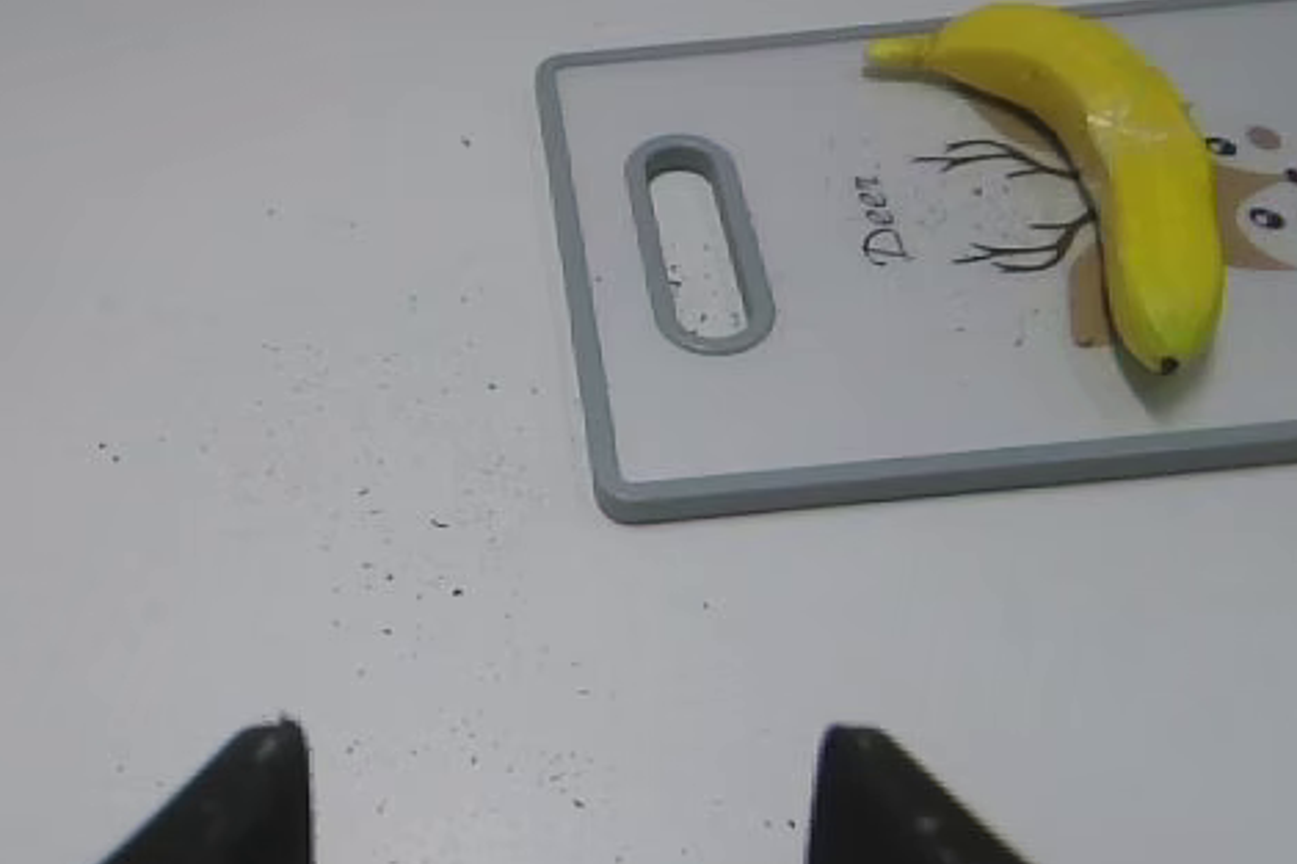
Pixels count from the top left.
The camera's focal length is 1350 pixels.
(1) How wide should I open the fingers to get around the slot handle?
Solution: Around 0.041 meters.
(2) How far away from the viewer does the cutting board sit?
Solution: Around 0.409 meters.
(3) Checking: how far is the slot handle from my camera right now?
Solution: Around 0.478 meters.
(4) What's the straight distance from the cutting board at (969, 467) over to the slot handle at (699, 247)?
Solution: Around 0.127 meters.
